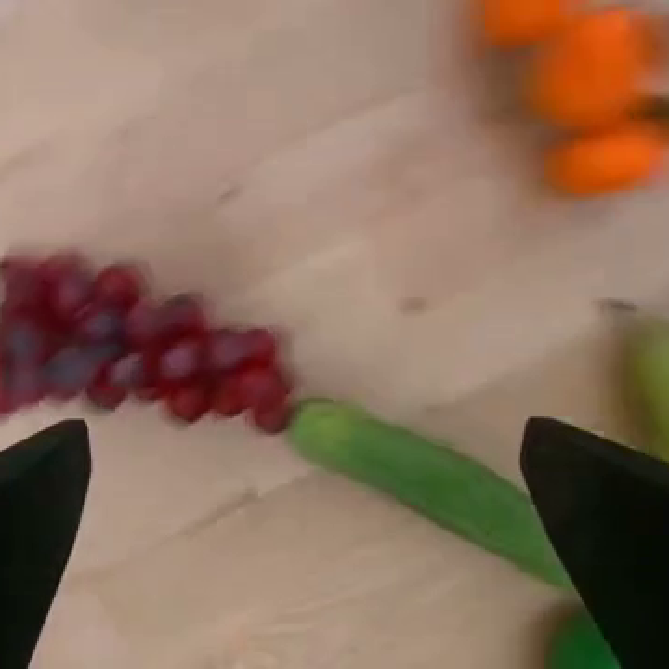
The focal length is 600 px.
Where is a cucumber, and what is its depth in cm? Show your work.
Position in the image: (348, 443)
Edges: (425, 515), (457, 454)
Size in the image = √((457 − 425)² + (515 − 454)²) = 69 px
Physical size ≈ 3.1 cm
Distance from the camera = focal length × physical size / size in the image = 600 × 3.1 / 69 = 27.0 cm
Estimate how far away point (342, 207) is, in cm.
27.0
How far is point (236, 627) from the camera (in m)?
0.300
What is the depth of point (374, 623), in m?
0.308
